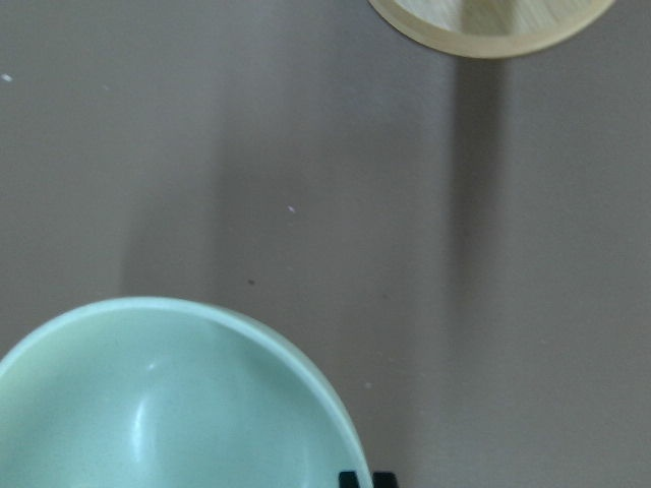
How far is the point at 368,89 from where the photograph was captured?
0.243 metres

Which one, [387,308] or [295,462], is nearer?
[295,462]

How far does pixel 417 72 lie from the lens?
240mm

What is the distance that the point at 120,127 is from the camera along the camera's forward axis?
0.260 meters

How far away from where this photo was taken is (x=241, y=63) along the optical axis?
0.252 meters

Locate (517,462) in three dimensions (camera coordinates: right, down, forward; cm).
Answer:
(9.2, 10.7, 22.8)

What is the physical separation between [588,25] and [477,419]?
20.1 centimetres

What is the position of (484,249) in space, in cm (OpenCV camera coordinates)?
(7.8, 0.4, 23.3)

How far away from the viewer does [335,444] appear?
0.646ft

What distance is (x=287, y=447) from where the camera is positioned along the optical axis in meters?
0.199

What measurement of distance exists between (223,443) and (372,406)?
0.077 m

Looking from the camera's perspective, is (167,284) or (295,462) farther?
(167,284)

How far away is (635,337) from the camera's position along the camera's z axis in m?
0.223

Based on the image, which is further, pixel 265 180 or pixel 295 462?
pixel 265 180

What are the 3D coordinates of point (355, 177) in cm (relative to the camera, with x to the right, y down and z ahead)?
(1.5, -3.4, 24.2)

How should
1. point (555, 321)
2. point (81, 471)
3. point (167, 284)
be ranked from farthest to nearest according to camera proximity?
point (167, 284), point (555, 321), point (81, 471)

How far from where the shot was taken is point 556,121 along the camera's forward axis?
0.757ft

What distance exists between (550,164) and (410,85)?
80 millimetres

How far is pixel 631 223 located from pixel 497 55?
4.08 inches

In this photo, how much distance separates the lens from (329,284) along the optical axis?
0.795ft

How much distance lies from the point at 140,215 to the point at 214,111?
6.9cm

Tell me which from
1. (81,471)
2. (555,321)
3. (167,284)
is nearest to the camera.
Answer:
(81,471)

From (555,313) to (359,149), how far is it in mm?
126
